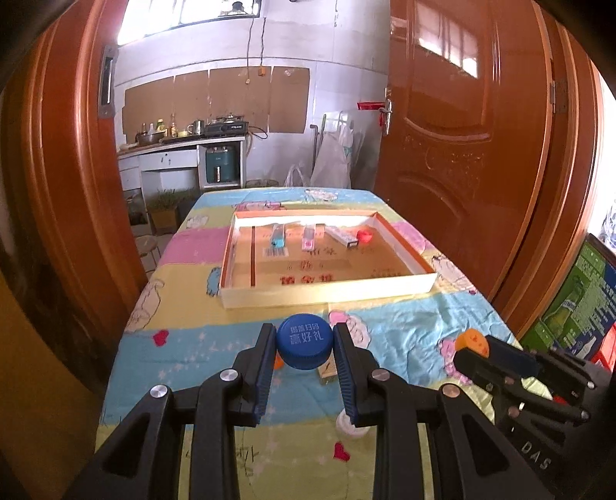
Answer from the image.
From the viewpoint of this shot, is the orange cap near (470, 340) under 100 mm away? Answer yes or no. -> No
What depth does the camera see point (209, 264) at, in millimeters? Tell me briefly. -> The camera sees point (209, 264) at a depth of 346 mm.
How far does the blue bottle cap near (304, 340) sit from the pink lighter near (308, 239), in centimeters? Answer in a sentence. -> The 3D distance between the pink lighter near (308, 239) and the blue bottle cap near (304, 340) comes to 28.0 cm.
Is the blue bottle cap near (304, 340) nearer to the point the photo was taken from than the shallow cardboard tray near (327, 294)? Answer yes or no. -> Yes
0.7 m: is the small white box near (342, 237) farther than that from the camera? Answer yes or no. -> No
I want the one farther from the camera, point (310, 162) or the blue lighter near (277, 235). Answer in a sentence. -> Of point (310, 162) and the blue lighter near (277, 235), the camera is farther from point (310, 162).
